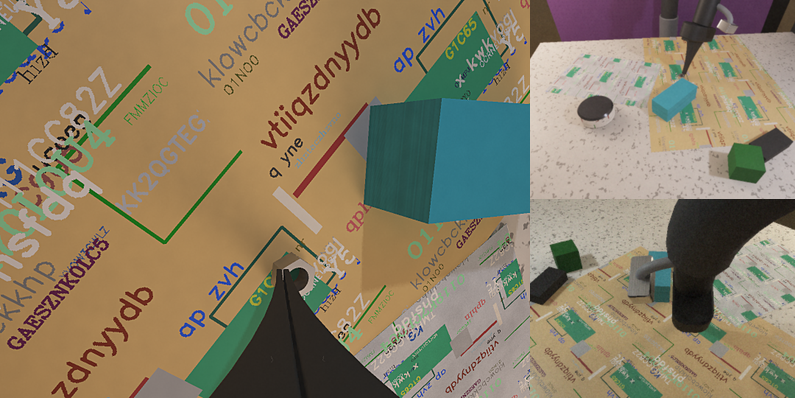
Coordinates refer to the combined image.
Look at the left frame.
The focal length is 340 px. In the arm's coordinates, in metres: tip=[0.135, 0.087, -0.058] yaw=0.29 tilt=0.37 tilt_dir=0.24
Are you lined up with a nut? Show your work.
Nut: pixel (303, 275)
Where the gripper would land: (281, 279)
Offset right in the picture: about 0.016 m
Offset up in the picture: about -0.003 m
Picture right, in the arm's axes = (cos(yaw), sin(yaw)) = (cos(0.29), sin(0.29)) = (0.958, 0.286)
Picture up, in the arm's axes = (-sin(yaw), cos(yaw)) = (-0.286, 0.958)
Move = offset right * picture right + offset up * picture up = 0.016 * (0.958, 0.286) + (-0.003) * (-0.286, 0.958) = (0.016, 0.002) m
New position = tip + move = (0.135, 0.087) + (0.016, 0.002) = (0.151, 0.089) m
Length of the move = sqrt(0.016^2 + 0.002^2) = 0.016 m
Lined up (within 0.02 m)? 0.016 < 0.02, so yes
